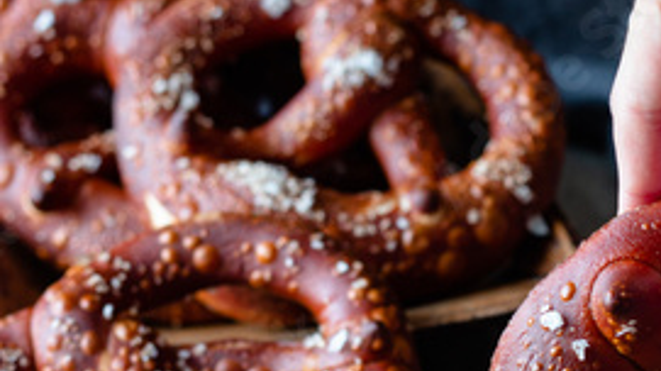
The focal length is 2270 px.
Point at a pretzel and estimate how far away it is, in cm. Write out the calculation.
Location: (350, 98)
Endpoints: (120, 69), (559, 167)
Size in the image = sqrt((559 - 120)^2 + (167 - 69)^2) = 450 px
True size: about 13.3 cm
Depth = focal length * true size / size in the image = 2270 * 13.3 / 450 = 67.1 cm
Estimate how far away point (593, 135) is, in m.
0.846
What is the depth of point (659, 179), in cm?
53.7
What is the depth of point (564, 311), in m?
0.497
